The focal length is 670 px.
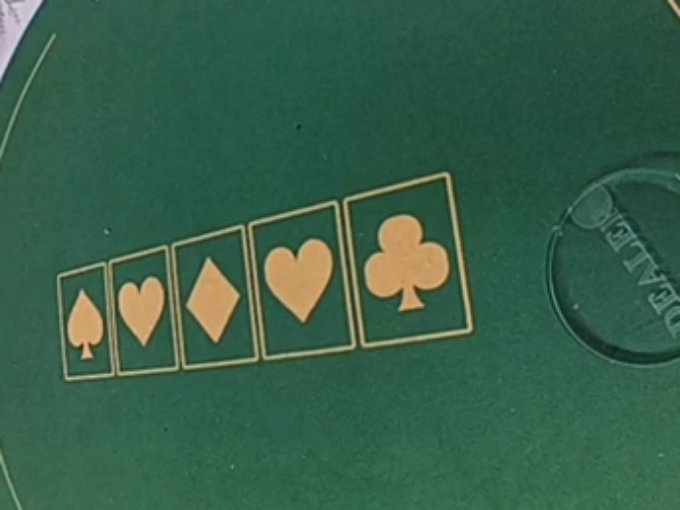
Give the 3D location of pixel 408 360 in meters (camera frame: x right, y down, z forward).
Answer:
(0.023, 0.037, 0.231)

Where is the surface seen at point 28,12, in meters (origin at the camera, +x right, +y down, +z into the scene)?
(-0.205, -0.155, 0.389)

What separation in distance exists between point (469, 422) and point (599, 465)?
46mm

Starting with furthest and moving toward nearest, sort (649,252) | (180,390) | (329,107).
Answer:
(180,390) > (329,107) > (649,252)

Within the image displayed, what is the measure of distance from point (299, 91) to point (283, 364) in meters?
0.107

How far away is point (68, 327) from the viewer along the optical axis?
1.093ft

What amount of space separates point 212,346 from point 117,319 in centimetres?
6.3

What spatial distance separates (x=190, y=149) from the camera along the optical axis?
0.293m

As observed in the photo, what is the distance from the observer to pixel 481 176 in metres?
0.222

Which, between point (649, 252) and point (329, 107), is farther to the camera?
point (329, 107)

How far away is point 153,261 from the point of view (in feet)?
0.986

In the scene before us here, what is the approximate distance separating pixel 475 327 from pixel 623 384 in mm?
53

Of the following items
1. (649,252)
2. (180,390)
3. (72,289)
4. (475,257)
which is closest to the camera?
(649,252)

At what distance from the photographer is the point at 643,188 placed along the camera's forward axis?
0.190m

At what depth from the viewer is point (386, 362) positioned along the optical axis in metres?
0.235

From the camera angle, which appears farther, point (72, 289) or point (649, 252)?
point (72, 289)

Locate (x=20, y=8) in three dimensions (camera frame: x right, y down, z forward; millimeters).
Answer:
(-215, -161, 396)

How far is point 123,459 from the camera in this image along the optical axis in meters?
0.306

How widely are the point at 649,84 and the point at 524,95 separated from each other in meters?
0.042

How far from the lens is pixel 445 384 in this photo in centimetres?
22.3

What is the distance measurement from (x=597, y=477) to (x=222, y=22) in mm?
241

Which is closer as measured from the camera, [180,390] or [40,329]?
[180,390]

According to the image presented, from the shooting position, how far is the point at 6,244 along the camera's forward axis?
373mm
